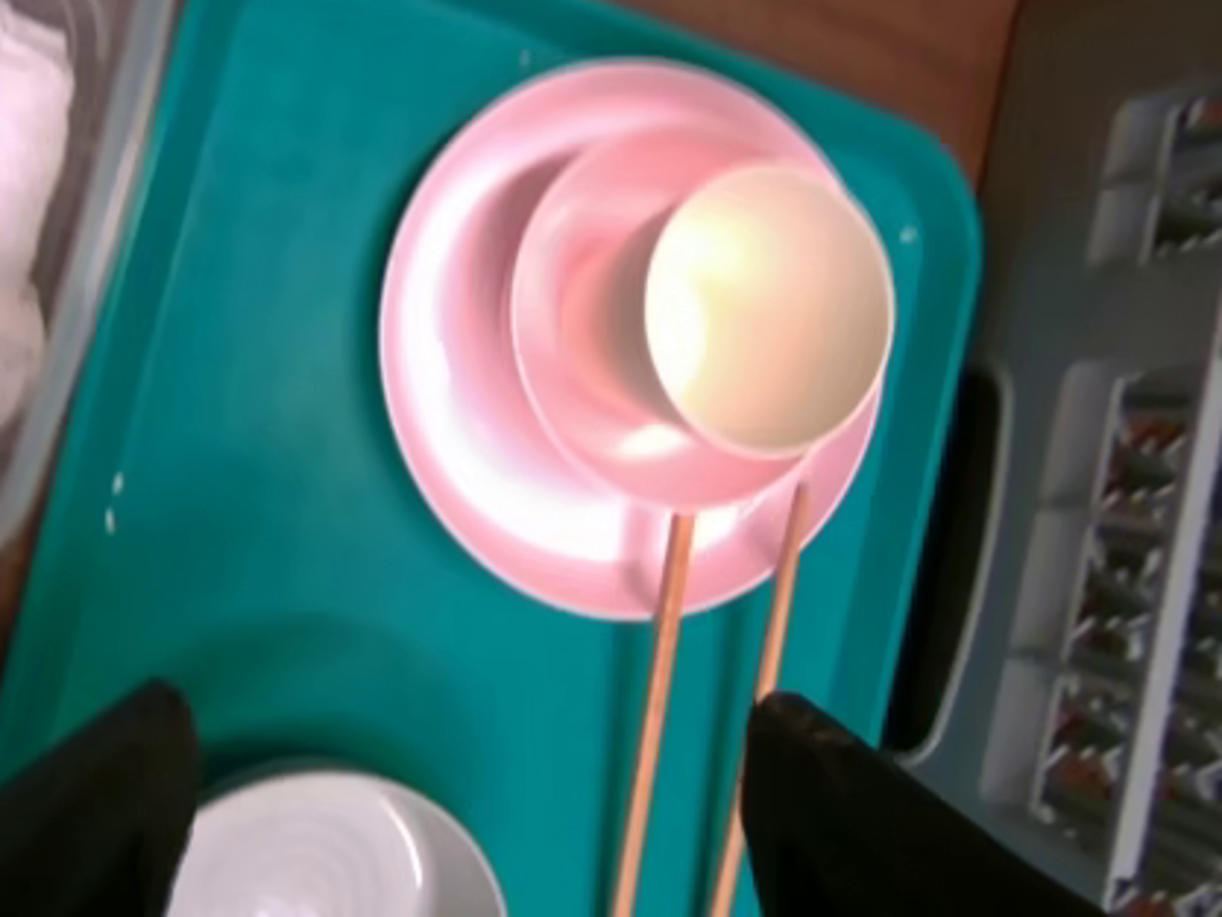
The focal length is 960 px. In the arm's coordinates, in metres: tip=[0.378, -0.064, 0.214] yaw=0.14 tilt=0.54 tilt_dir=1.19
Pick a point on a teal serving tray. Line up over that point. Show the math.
Teal serving tray: at (253, 575)
Going straight down, the gripper lands at: (275, 498)
Error right in the picture ≈ -0.006 m
Error up in the picture ≈ -0.024 m
Picture right, in the arm's axes = (cos(yaw), sin(yaw)) = (cos(0.14), sin(0.14)) = (0.990, 0.140)
Picture up, in the arm's axes = (-sin(yaw), cos(yaw)) = (-0.140, 0.990)
Move = error right × picture right + error up × picture up = -0.006 × (0.990, 0.140) + (-0.024) × (-0.140, 0.990) = (-0.003, -0.025) m
New position = tip + move = (0.378, -0.064) + (-0.003, -0.025) = (0.375, -0.089) m
Distance to move = √((-0.003)² + (-0.025)²) = 0.025 m
Already lined up (within 0.02 m)? 0.025 ≥ 0.02, so no
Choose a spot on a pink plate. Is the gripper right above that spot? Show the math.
Pink plate: at (561, 534)
Going straight down, the gripper lands at: (275, 498)
Error right in the picture ≈ 0.095 m
Error up in the picture ≈ -0.013 m
Picture right, in the arm's axes = (cos(yaw), sin(yaw)) = (cos(0.14), sin(0.14)) = (0.990, 0.140)
Picture up, in the arm's axes = (-sin(yaw), cos(yaw)) = (-0.140, 0.990)
Move = error right × picture right + error up × picture up = 0.095 × (0.990, 0.140) + (-0.013) × (-0.140, 0.990) = (0.096, 0.000) m
New position = tip + move = (0.378, -0.064) + (0.096, 0.000) = (0.474, -0.064) m
Distance to move = √(0.096² + 0.000²) = 0.096 m
Lined up (within 0.02 m)? 0.096 ≥ 0.02, so no
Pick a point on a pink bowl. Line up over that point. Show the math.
Pink bowl: at (631, 180)
Going straight down, the gripper lands at: (275, 498)
Error right in the picture ≈ 0.103 m
Error up in the picture ≈ 0.102 m
Picture right, in the arm's axes = (cos(yaw), sin(yaw)) = (cos(0.14), sin(0.14)) = (0.990, 0.140)
Picture up, in the arm's axes = (-sin(yaw), cos(yaw)) = (-0.140, 0.990)
Move = error right × picture right + error up × picture up = 0.103 × (0.990, 0.140) + 0.102 × (-0.140, 0.990) = (0.088, 0.115) m
New position = tip + move = (0.378, -0.064) + (0.088, 0.115) = (0.466, 0.051) m
Distance to move = √(0.088² + 0.115²) = 0.145 m
Already lined up (within 0.02 m)? 0.145 ≥ 0.02, so no
